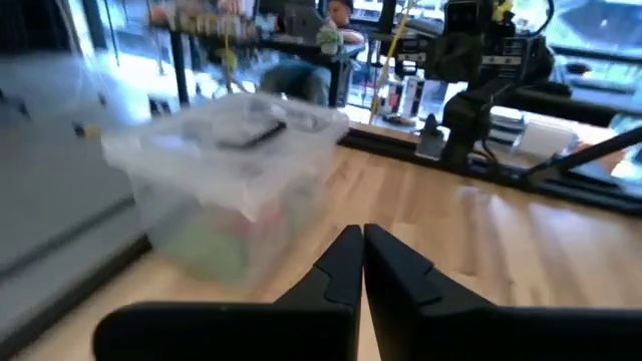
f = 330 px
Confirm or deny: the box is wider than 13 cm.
Yes.

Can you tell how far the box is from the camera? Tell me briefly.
Roughly 30.3 cm.

